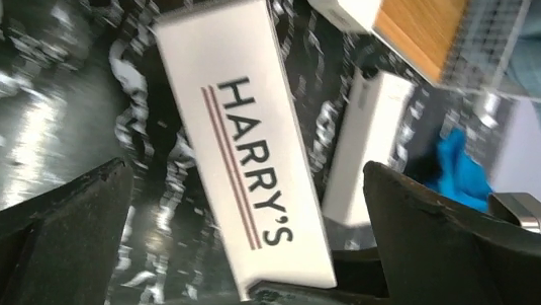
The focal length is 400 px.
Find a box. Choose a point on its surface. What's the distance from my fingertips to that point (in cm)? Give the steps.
Where the fingertips would meet: pixel (250, 170), depth ≈ 14.9 cm
Box: pixel (218, 47), depth ≈ 19.0 cm
Ahead = object depth − fingertip depth = 19.0 − 14.9 = 4.1 cm
Right of the fingertips ≈ -1.6 cm
Down from the fingertips ≈ -5.4 cm
Total distance = √(ahead² + right² + down²) = √(4.1² + (-1.6)² + (-5.4)²) = 7.0 cm
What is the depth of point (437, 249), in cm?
9.3
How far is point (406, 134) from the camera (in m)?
0.52
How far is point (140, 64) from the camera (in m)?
0.27
